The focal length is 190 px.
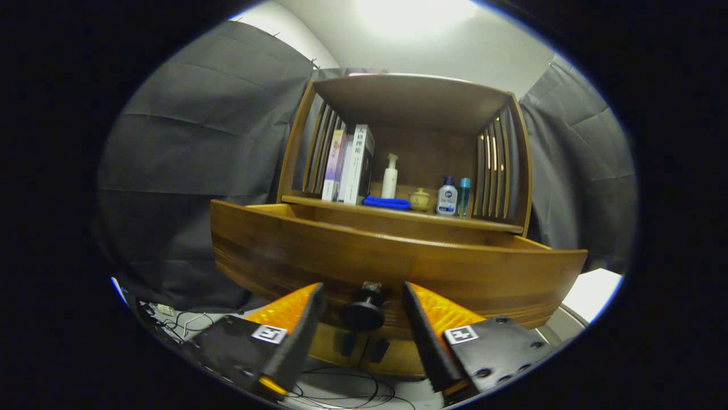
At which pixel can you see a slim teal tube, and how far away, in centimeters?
(463, 197), 55.0 centimeters

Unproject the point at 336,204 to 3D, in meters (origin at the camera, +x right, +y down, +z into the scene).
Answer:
(-0.066, -0.020, 0.379)

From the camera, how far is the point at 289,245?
155 millimetres

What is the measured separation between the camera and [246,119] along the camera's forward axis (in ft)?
2.359

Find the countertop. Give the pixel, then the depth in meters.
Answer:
[489,223], 0.321 meters

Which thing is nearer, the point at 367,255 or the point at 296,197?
the point at 367,255

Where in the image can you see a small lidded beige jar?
(419, 199)

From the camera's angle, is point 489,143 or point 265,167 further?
point 265,167

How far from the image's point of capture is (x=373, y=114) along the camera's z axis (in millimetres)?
593

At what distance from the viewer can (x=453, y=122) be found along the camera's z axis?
1.779 ft

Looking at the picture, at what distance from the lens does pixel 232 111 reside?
62.6cm

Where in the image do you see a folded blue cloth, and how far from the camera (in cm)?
[387,203], 53.0 cm

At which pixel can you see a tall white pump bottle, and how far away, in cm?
[390, 177], 58.5 cm

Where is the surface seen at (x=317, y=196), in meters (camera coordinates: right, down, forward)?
(-0.160, -0.056, 0.562)

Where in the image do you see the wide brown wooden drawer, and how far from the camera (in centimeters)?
(398, 267), 13.8 centimeters

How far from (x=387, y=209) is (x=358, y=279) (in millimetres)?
243

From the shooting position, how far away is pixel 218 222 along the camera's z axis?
17.6 cm

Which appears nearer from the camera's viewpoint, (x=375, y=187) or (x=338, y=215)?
(x=338, y=215)

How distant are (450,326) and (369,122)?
76.2 cm

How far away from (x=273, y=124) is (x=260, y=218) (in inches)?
41.74

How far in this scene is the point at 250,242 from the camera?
16.6 centimetres

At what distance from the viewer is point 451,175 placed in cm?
63.9

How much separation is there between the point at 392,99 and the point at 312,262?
1.842 feet
